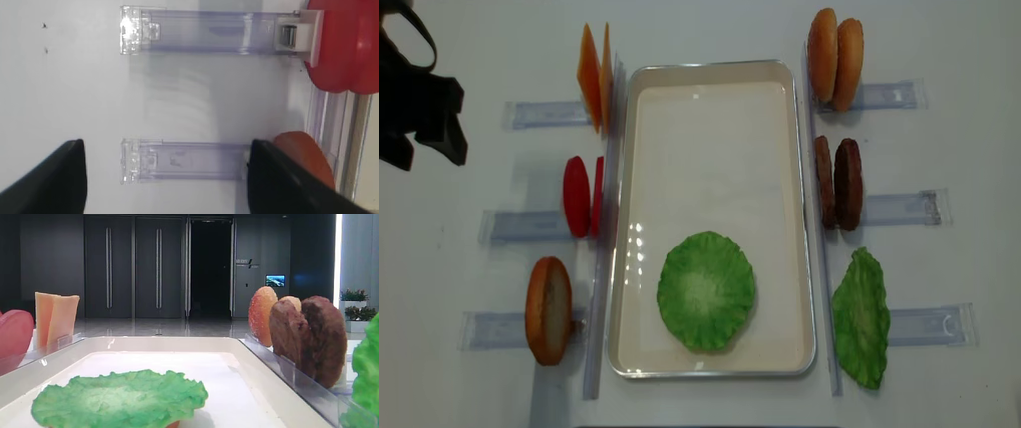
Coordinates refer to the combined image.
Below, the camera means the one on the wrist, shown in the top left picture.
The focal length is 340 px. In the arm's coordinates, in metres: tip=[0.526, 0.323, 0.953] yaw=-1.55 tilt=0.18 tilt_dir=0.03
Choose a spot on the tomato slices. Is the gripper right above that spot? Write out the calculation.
Tomato slices: at (347, 32)
Spot straight below the gripper: (164, 67)
Error right in the picture ~ 0.112 m
Error up in the picture ~ 0.034 m
Picture right, in the arm's axes = (cos(yaw), sin(yaw)) = (cos(-1.55), sin(-1.55)) = (0.021, -1.000)
Picture up, in the arm's axes = (-sin(yaw), cos(yaw)) = (1.000, 0.021)
Move = error right * picture right + error up * picture up = 0.112 * (0.021, -1.000) + 0.034 * (1.000, 0.021) = (0.036, -0.111) m
Goal = tip + move = (0.526, 0.323) + (0.036, -0.111) = (0.562, 0.212) m
Length of the move = sqrt(0.036**2 + (-0.111)**2) = 0.117 m
Lined up (within 0.02 m)? 0.117 >= 0.02, so no
